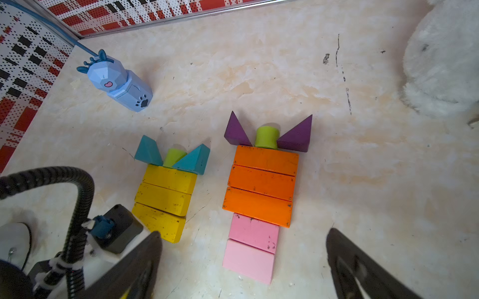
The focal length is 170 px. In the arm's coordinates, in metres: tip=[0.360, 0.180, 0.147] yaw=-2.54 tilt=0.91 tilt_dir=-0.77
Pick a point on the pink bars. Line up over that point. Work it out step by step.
Pink bars: at (252, 249)
Going straight down, the gripper lands at: (266, 235)
Offset right in the picture ≈ -0.018 m
Offset up in the picture ≈ -0.013 m
Picture right, in the arm's axes = (cos(yaw), sin(yaw)) = (cos(-2.54), sin(-2.54)) = (-0.824, -0.566)
Picture up, in the arm's axes = (-sin(yaw), cos(yaw)) = (0.566, -0.824)
Move = offset right * picture right + offset up * picture up = -0.018 * (-0.824, -0.566) + (-0.013) * (0.566, -0.824) = (0.007, 0.021) m
Goal = tip + move = (0.360, 0.180) + (0.007, 0.021) = (0.367, 0.201) m
Length of the move = sqrt(0.007^2 + 0.021^2) = 0.022 m
Already lined up (within 0.02 m)? 0.022 >= 0.02, so no
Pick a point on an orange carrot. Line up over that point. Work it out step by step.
Orange carrot: at (261, 184)
Going straight down, the gripper lands at: (266, 235)
Offset right in the picture ≈ -0.003 m
Offset up in the picture ≈ 0.058 m
Picture right, in the arm's axes = (cos(yaw), sin(yaw)) = (cos(-2.54), sin(-2.54)) = (-0.824, -0.566)
Picture up, in the arm's axes = (-sin(yaw), cos(yaw)) = (0.566, -0.824)
Move = offset right * picture right + offset up * picture up = -0.003 * (-0.824, -0.566) + 0.058 * (0.566, -0.824) = (0.035, -0.046) m
Goal = tip + move = (0.360, 0.180) + (0.035, -0.046) = (0.395, 0.134) m
Length of the move = sqrt(0.035^2 + (-0.046)^2) = 0.058 m
Already lined up (within 0.02 m)? 0.058 >= 0.02, so no
